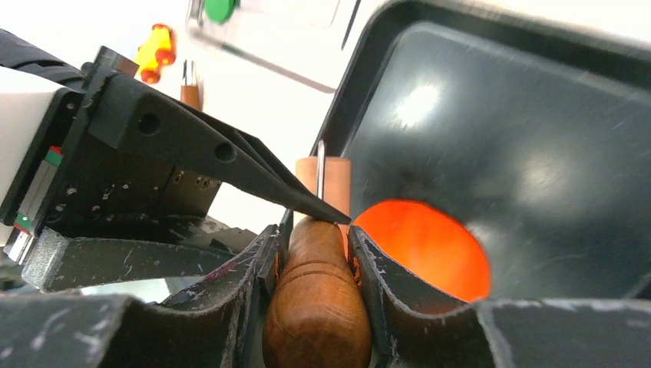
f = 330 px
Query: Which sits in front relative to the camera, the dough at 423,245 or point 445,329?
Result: point 445,329
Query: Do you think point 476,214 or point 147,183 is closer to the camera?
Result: point 147,183
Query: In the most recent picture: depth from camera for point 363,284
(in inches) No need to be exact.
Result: 4 inches
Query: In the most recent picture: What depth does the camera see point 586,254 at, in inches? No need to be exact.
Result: 7 inches
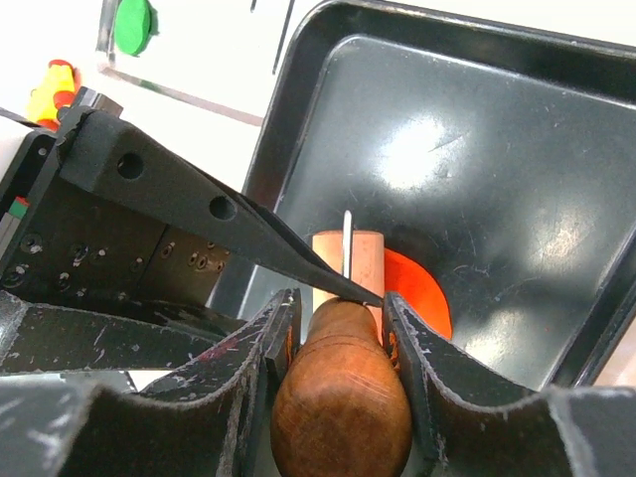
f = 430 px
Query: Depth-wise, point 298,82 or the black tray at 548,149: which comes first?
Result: the black tray at 548,149
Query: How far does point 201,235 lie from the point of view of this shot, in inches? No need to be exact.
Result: 6 inches
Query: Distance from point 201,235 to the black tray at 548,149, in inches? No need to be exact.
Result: 6 inches
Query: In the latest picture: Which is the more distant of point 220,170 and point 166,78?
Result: point 166,78
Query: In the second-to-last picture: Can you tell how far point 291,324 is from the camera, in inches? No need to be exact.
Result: 3 inches
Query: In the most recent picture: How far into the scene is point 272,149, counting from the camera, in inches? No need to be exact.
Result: 12 inches
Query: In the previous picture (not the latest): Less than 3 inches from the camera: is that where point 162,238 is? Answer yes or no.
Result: no
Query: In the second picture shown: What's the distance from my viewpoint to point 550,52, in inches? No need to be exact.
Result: 7 inches
